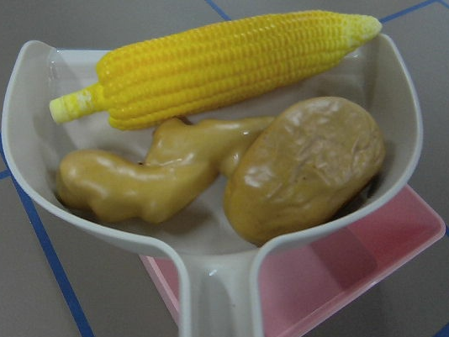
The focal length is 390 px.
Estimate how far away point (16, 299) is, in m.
0.378
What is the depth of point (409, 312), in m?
0.396
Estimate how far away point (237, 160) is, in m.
0.186
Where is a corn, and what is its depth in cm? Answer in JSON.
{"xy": [213, 65], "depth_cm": 18.9}
